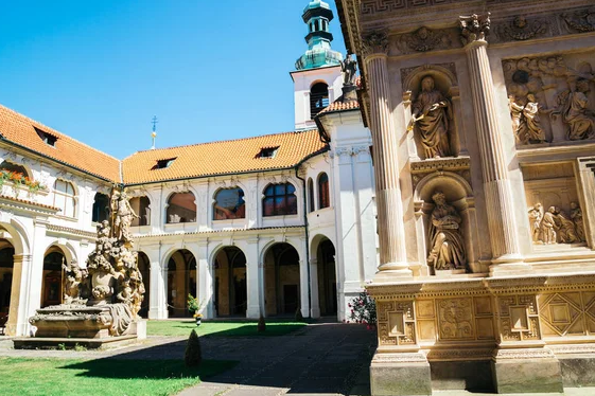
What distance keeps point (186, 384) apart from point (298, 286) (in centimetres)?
2468

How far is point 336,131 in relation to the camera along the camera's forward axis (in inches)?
931

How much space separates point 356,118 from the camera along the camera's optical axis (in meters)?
23.3

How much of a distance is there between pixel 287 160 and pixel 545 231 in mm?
22550

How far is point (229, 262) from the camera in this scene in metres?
34.1

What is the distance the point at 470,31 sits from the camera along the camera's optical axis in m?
8.14

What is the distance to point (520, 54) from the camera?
8.24 meters

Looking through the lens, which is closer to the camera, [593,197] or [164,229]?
[593,197]

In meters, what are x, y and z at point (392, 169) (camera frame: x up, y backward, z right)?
(0.51, -7.88, 1.74)

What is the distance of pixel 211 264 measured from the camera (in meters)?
29.5

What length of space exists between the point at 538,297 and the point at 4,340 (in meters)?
19.0

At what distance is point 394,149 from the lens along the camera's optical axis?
26.4 ft

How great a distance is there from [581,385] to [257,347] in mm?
9023

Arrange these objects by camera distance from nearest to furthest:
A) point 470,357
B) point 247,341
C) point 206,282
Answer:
point 470,357 < point 247,341 < point 206,282

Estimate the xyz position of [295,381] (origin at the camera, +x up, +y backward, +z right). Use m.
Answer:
(-3.44, -8.14, -0.04)

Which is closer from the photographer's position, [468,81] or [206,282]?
[468,81]

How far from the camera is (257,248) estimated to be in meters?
28.6

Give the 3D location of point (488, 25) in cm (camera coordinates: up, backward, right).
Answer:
(324, -807, 359)

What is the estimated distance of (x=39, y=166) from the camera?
24053 mm

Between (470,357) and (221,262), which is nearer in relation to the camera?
(470,357)

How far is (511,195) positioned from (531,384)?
3.09 meters

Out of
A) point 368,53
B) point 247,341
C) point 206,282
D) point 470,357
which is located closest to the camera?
point 470,357

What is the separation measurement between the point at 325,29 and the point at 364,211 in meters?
23.1
